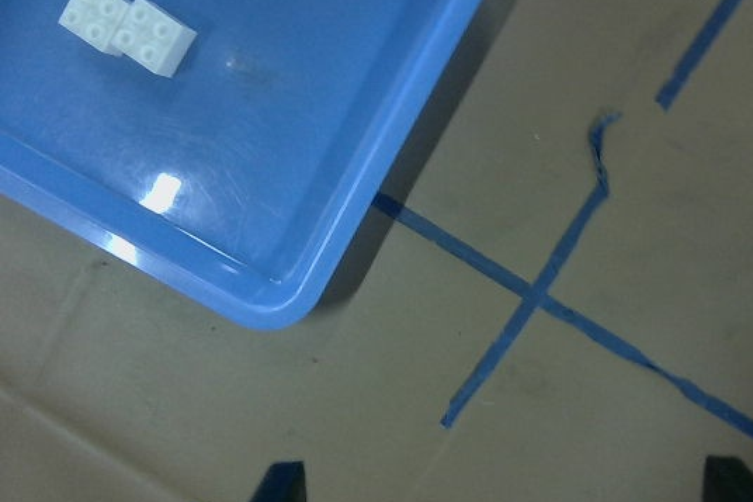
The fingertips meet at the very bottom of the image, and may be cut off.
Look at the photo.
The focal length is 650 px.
(1) State the gripper-frame displacement from the fingertips to the white block at <94, 10>. Measure in meters. Leave out the unit. Count right and down and forward as positive.
Solution: [-0.219, -0.170, +0.231]
